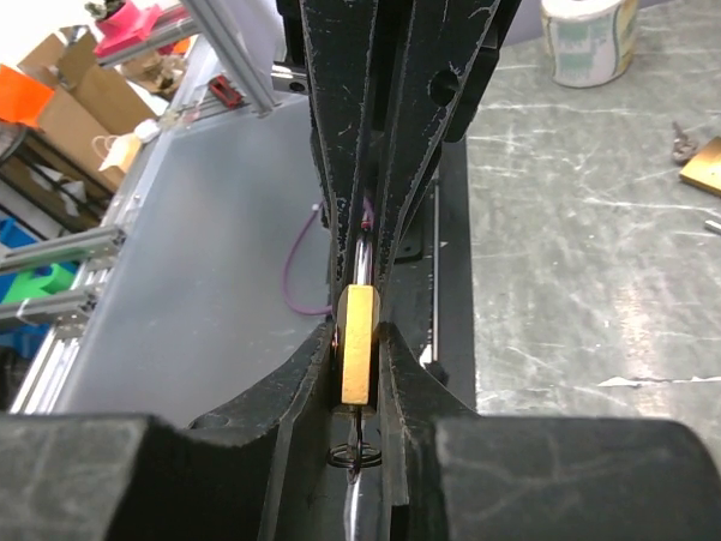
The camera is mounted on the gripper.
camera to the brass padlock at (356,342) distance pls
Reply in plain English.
Approximately 0.123 m.
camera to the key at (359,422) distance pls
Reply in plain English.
Approximately 0.118 m.
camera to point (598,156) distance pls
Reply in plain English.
Approximately 0.500 m.
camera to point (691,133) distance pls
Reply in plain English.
Approximately 0.471 m.
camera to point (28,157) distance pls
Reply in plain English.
Approximately 2.002 m.
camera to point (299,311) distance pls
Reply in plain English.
Approximately 0.534 m.
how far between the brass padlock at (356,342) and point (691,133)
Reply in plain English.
Straight line: 0.513 m.
